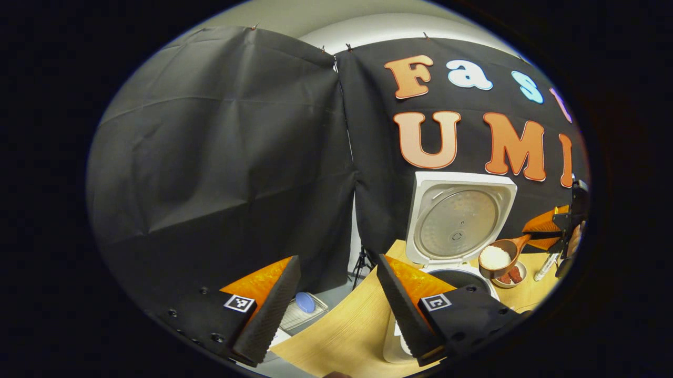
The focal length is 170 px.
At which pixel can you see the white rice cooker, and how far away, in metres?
[461,220], 0.273 metres

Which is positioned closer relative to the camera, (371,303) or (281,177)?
(371,303)

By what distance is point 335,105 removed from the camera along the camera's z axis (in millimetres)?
898

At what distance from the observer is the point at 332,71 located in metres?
0.89

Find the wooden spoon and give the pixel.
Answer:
(497,257)

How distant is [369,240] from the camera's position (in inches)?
43.37

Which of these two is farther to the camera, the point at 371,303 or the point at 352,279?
the point at 352,279

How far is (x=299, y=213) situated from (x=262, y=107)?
1.726ft

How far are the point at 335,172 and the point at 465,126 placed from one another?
731 mm

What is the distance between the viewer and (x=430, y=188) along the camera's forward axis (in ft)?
0.88

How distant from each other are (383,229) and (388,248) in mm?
176

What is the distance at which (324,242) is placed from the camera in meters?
0.87

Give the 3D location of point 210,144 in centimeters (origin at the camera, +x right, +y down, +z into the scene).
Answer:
(-39.4, -16.5, 39.8)

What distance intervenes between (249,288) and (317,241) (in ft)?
2.57

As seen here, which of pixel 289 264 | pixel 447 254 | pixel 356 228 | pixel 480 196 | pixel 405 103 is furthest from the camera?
pixel 356 228

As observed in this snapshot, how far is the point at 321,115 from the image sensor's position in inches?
30.85

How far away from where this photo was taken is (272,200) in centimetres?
59.5

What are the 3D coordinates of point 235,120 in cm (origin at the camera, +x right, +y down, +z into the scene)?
(-34.7, -27.3, 45.2)

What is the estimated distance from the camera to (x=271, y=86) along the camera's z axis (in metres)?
0.55
